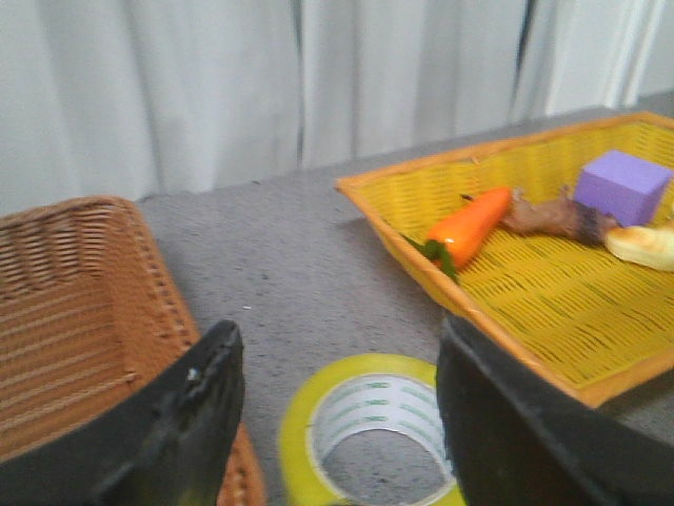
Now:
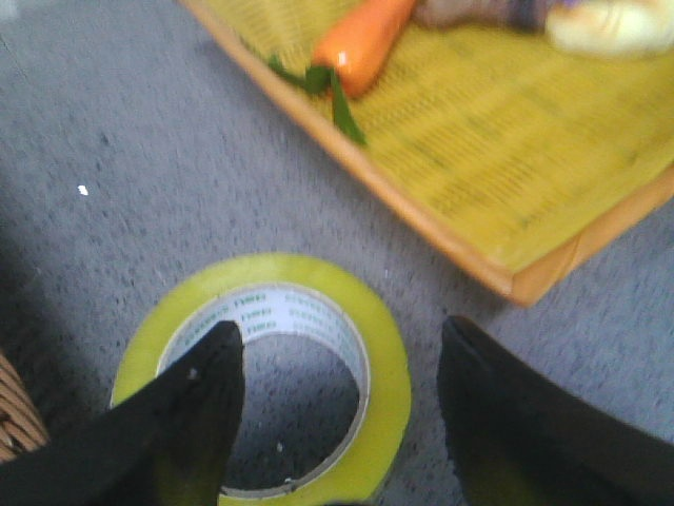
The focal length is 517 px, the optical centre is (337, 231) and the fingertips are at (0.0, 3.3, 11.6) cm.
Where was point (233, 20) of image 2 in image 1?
[374, 208]
